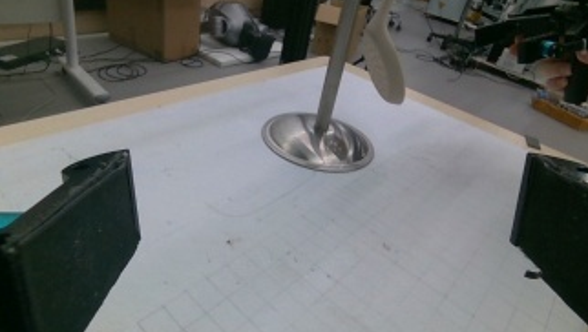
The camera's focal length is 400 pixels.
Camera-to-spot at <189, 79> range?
219.5 cm

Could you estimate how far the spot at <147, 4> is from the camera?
219.1 cm

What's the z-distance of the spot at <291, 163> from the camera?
47.1 cm

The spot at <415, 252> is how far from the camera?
38.3 cm

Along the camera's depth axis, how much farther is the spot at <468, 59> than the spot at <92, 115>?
299.6 cm

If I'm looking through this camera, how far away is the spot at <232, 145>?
48.1 cm

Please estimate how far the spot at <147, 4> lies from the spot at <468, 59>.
270.0 cm

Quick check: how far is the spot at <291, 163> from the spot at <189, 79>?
188.5 cm

